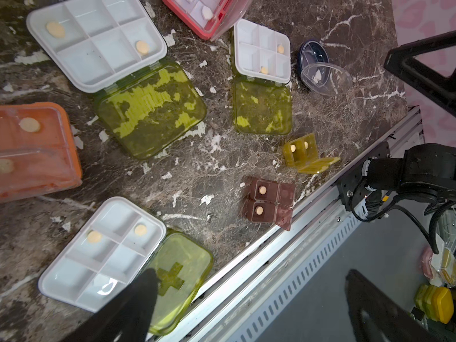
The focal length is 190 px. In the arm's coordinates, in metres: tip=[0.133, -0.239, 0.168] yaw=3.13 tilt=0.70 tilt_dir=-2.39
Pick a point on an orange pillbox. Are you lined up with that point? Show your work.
Orange pillbox: pixel (28, 151)
Going straight down, the gripper lands at: (181, 214)
Offset right in the image ≈ -0.124 m
Offset up in the image ≈ 0.065 m
Image right, in the arm's axes = (cos(yaw), sin(yaw)) = (cos(3.13), sin(3.13)) = (-1.000, 0.012)
Image up, in the arm's axes = (-sin(yaw), cos(yaw)) = (-0.012, -1.000)
Move = offset right * image right + offset up * image up = -0.124 * (-1.000, 0.012) + 0.065 * (-0.012, -1.000) = (0.123, -0.066) m
Goal = tip + move = (0.133, -0.239) + (0.123, -0.066) = (0.256, -0.305) m
Length of the move = sqrt(0.123^2 + (-0.066)^2) = 0.140 m
Lined up (within 0.02 m)? 0.140 >= 0.02, so no
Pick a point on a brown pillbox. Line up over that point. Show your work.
Brown pillbox: pixel (267, 200)
Going straight down, the gripper lands at: (181, 214)
Offset right in the image ≈ 0.112 m
Offset up in the image ≈ 0.010 m
Image right, in the arm's axes = (cos(yaw), sin(yaw)) = (cos(3.13), sin(3.13)) = (-1.000, 0.012)
Image up, in the arm's axes = (-sin(yaw), cos(yaw)) = (-0.012, -1.000)
Move = offset right * image right + offset up * image up = 0.112 * (-1.000, 0.012) + 0.010 * (-0.012, -1.000) = (-0.112, -0.009) m
Goal = tip + move = (0.133, -0.239) + (-0.112, -0.009) = (0.021, -0.248) m
Length of the move = sqrt((-0.112)^2 + (-0.009)^2) = 0.112 m
Lined up before the move (within 0.02 m)? 0.112 >= 0.02, so no
